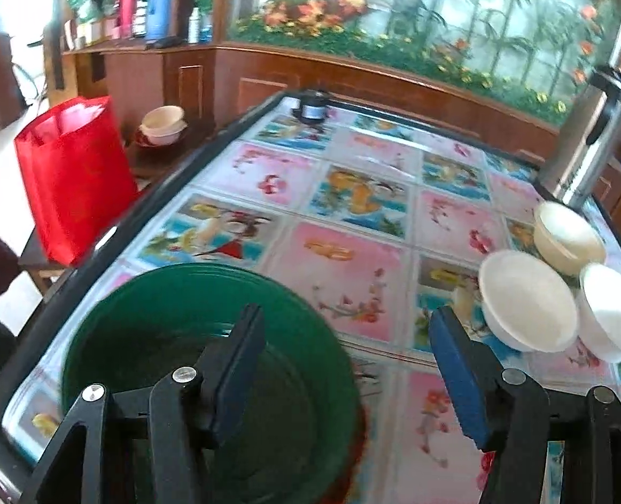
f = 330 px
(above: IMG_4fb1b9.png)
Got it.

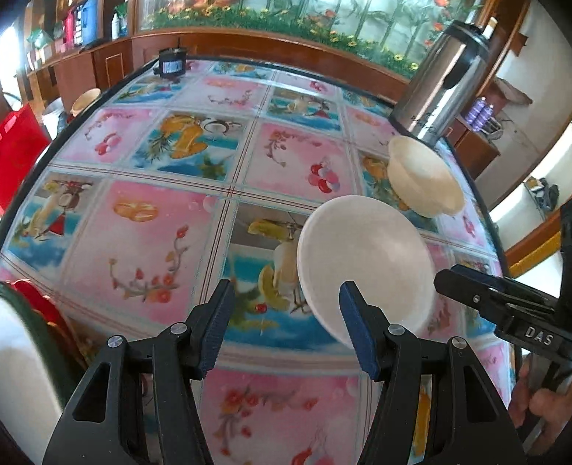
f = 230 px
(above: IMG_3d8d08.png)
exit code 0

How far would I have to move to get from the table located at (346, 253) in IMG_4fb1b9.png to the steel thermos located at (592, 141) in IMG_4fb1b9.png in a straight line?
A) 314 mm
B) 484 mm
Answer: B
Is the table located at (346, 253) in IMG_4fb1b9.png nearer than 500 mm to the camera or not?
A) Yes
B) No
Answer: A
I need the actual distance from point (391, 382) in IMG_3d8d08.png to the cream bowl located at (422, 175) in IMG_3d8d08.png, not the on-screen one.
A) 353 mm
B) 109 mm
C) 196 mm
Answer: A
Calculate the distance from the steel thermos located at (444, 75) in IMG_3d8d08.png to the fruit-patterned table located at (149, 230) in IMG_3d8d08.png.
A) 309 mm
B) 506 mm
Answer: B
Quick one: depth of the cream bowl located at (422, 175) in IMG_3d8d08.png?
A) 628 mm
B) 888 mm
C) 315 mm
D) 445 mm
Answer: C
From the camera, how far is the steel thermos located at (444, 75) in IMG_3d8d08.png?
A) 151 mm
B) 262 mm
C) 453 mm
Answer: B
